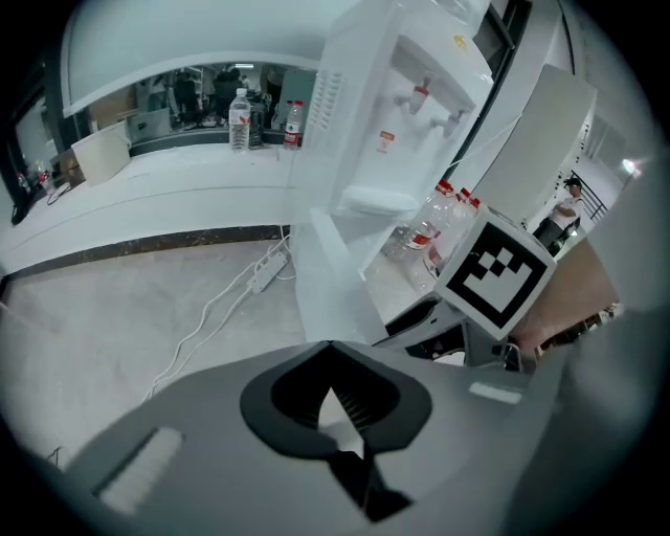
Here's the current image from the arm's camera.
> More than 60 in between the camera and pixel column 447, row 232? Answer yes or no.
No.
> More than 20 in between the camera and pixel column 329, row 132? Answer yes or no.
No.
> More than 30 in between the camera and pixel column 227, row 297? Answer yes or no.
No.
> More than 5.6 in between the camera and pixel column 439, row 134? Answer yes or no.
Yes.
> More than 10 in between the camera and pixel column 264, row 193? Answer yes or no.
Yes.
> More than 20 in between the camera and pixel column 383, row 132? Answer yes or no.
No.
